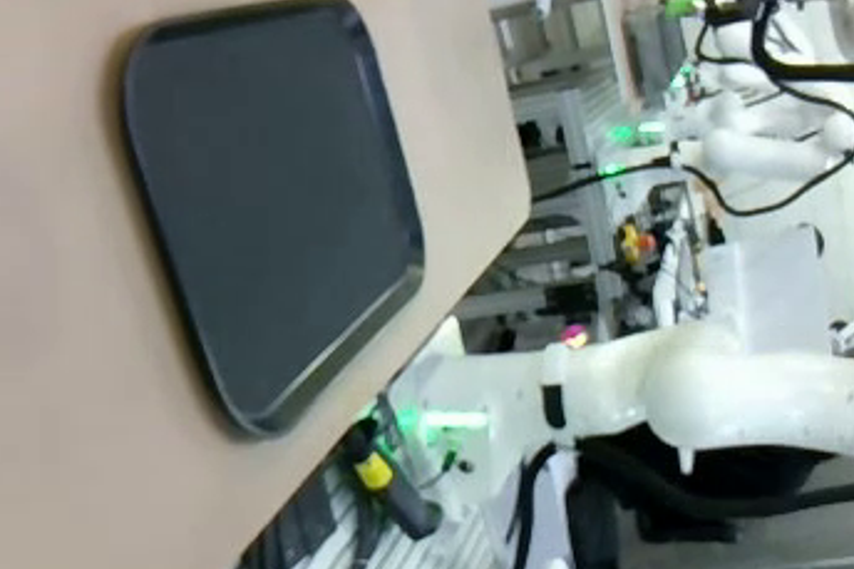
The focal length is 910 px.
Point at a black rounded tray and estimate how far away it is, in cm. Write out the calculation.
Position in the image: (281, 204)
Edges: (225, 10), (328, 386)
Apparent size = √((328 - 225)² + (386 - 10)²) = 390 px
True size ≈ 26.5 cm
Distance = focal length × true size / apparent size = 910 × 26.5 / 390 = 61.8 cm
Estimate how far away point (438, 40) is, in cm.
92.8
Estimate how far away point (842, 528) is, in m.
4.001
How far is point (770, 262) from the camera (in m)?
2.518
